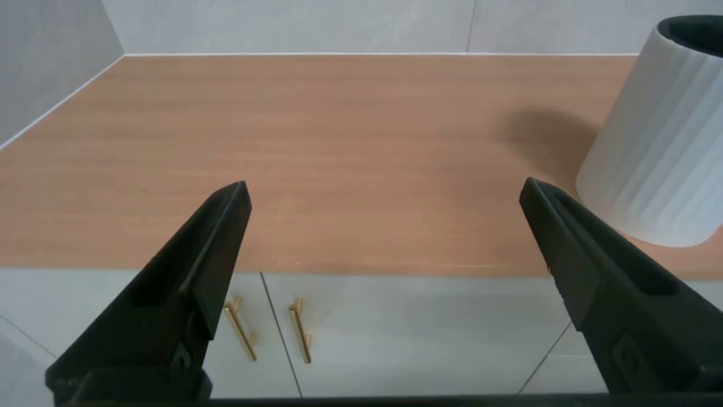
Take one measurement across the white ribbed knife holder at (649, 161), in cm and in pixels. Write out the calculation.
Physical size ≈ 21.4 cm
Endpoints: (649, 37), (649, 241)
Apparent size = 241 - 37 = 204 px
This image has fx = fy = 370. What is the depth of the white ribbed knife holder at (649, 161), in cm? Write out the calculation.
Distance = focal length × physical size / apparent size = 370 × 21.4 / 204 = 38.8 cm
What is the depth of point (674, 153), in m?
0.345
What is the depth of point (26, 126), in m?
0.618
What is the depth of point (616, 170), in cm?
39.5
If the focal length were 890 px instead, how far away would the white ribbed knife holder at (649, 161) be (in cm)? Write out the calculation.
Distance = focal length × physical size / apparent size = 890 × 21.4 / 204 = 93.4 cm
